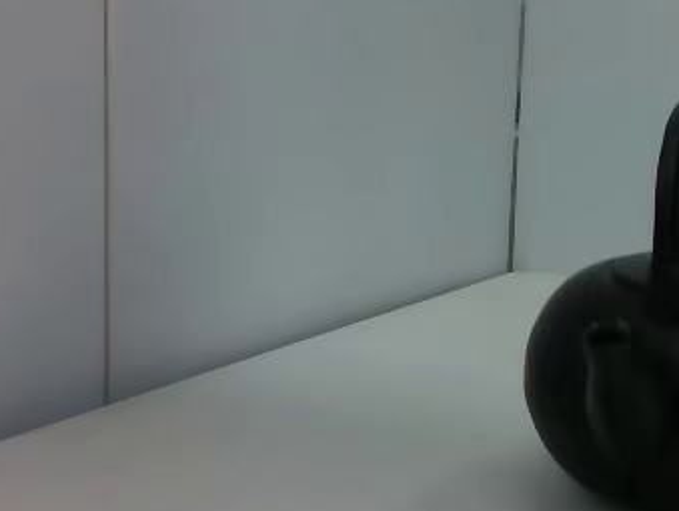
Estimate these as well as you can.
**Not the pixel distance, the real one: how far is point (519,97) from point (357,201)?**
8.4in.

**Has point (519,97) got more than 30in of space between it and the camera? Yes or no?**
Yes.

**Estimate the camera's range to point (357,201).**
30.0in.

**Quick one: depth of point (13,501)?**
19.3in.

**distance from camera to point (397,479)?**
20.3in.

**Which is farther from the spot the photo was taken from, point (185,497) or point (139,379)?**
Point (139,379).

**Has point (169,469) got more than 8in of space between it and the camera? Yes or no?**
Yes.

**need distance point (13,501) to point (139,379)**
5.9in.

